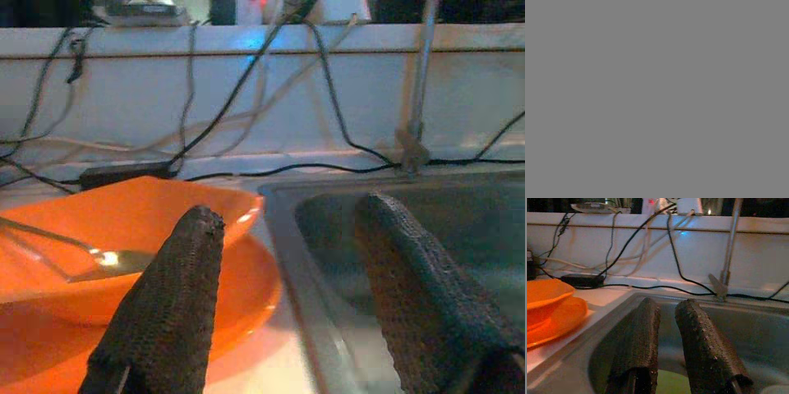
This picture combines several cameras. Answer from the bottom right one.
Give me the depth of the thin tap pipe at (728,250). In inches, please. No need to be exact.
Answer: 17
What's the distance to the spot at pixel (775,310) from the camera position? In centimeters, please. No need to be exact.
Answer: 43
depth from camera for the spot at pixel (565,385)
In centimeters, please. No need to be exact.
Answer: 17
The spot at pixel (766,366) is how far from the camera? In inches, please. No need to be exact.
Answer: 17
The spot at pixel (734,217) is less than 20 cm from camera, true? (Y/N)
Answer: N.
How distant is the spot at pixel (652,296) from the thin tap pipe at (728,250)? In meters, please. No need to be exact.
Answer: 0.24
